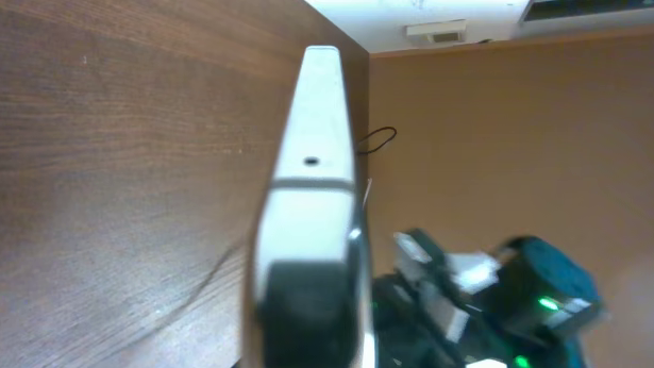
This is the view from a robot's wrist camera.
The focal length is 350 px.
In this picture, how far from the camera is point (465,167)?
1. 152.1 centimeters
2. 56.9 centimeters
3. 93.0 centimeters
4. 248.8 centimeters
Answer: 3
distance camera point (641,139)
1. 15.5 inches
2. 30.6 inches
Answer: 2
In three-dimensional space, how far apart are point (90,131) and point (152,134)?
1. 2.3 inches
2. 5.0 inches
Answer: 1
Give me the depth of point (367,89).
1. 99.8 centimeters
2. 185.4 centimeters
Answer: 1
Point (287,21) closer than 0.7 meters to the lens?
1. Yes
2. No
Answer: 1
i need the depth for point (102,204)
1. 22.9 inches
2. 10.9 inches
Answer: 2
